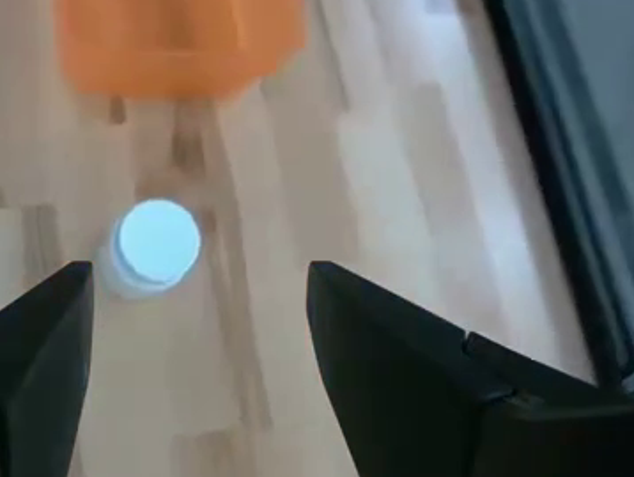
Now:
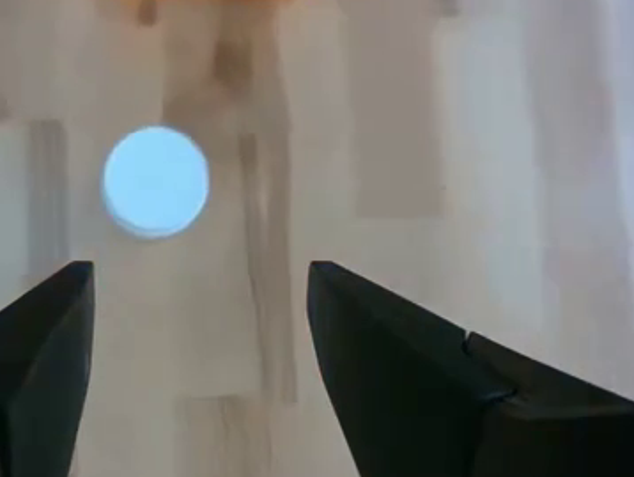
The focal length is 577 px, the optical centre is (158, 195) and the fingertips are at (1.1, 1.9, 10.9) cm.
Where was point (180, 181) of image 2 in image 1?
[172, 235]
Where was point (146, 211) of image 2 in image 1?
[148, 262]
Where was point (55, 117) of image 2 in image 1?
[47, 202]
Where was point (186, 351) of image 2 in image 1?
[176, 396]
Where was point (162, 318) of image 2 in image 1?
[151, 368]
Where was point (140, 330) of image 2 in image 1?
[134, 381]
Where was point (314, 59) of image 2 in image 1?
[251, 147]
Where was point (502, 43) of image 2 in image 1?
[384, 132]
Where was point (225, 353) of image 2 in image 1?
[208, 394]
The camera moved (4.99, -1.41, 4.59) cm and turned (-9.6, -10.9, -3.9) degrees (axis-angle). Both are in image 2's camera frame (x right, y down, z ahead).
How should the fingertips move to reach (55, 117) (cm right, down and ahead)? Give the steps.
In image 1: (47, 202)
Lens distortion: small
Corrected for the turn = (47, 202) rotated by (9.6, 10.9, 3.9) degrees = (161, 101)
Shift in x = 161 - 55 = 106 px
Pixels from centre = 161 - 158 = 3 px
Depth = (focal length * move right - pixels from centre * move ahead) / shift = (577 * 4.99 - 3 * 4.59) / 106 = (2879.23 - 13.77) / 106 = 2865.46 / 106 = 27.0 cm
Right of the camera = (x - centre x) * depth / focal length = (55 - 158) * 27.0 / 577 = -4.8 cm
Down from the camera = (y - centre y) * depth / focal length = (117 - 195) * 27.0 / 577 = -3.6 cm
From the fingertips = (right, down, depth) - fingertips = (-4.8, -3.6, 27.0) - (1.1, 1.9, 10.9) = (-5.9, -5.5, 16.1) cm
Between the fingers? no
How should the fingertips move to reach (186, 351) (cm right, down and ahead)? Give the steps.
In image 1: (176, 396)
Lens distortion: small
Corrected for the turn = (176, 396) rotated by (9.6, 10.9, 3.9) degrees = (274, 300)
Shift in x = 274 - 186 = 88 px
Pixels from centre = 274 - 158 = 116 px
Depth = (focal length * move right - pixels from centre * move ahead) / shift = (577 * 4.99 - 116 * 4.59) / 88 = (2879.23 - 532.44) / 88 = 2346.79 / 88 = 26.7 cm
Right of the camera = (x - centre x) * depth / focal length = (186 - 158) * 26.7 / 577 = 1.3 cm
Down from the camera = (y - centre y) * depth / focal length = (351 - 195) * 26.7 / 577 = 7.2 cm
From the fingertips = (right, down, depth) - fingertips = (1.3, 7.2, 26.7) - (1.1, 1.9, 10.9) = (0.2, 5.3, 15.8) cm
Between the fingers? no
